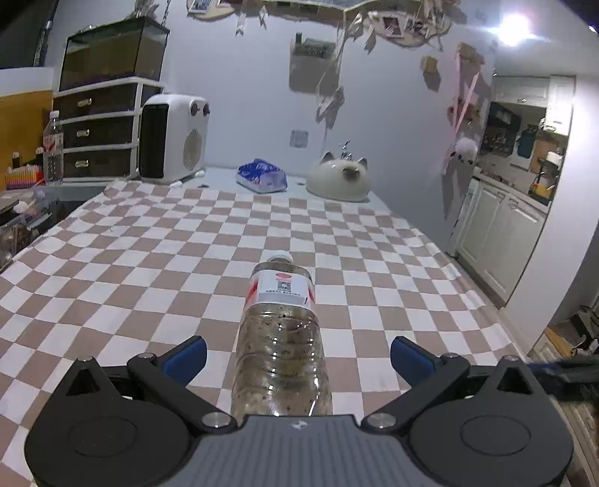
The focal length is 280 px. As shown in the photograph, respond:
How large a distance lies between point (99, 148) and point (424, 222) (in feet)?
3.686

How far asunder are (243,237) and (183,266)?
0.123 metres

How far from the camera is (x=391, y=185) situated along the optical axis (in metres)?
0.909

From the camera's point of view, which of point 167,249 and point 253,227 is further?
point 253,227

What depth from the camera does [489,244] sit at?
1970mm

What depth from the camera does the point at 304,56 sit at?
652mm

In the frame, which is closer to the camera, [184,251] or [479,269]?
[184,251]

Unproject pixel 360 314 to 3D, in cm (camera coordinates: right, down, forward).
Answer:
(7.1, 4.6, 31.3)

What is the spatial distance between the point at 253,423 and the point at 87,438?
0.042 meters

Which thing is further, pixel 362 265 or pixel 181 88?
pixel 181 88

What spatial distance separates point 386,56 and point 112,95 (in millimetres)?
827

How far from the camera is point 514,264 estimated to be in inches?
65.42

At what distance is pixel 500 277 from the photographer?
1.814m

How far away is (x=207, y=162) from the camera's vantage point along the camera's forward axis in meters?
0.841

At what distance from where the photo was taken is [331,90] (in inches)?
28.99

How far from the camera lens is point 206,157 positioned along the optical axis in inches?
32.73

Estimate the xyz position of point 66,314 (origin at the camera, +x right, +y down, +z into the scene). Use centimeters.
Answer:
(-24.4, 4.2, 21.7)

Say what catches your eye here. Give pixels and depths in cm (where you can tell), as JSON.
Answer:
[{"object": "drawers", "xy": [101, 127], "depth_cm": 54.2}, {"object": "clear plastic bottle", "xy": [281, 337]}, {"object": "blue packet", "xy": [262, 176], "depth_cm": 64.3}, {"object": "cat-shaped dish", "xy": [339, 180], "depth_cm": 68.3}]
